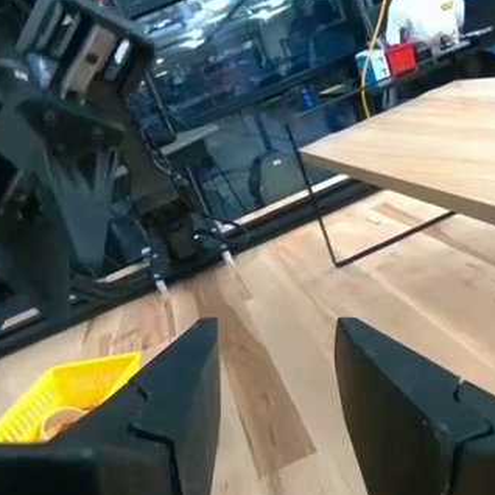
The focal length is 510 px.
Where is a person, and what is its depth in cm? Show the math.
Pixel: (427, 5)
Edges: (390, 5), (465, 10)
Size in pixels = √((465 − 390)² + (10 − 5)²) = 75 px
Real size ≈ 34.9 cm
Depth = focal length × real size ÷ size in pixels = 510 × 34.9 ÷ 75 = 237.3 cm
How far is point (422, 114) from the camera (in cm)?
47.2
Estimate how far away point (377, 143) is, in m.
0.442
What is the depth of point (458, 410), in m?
0.066
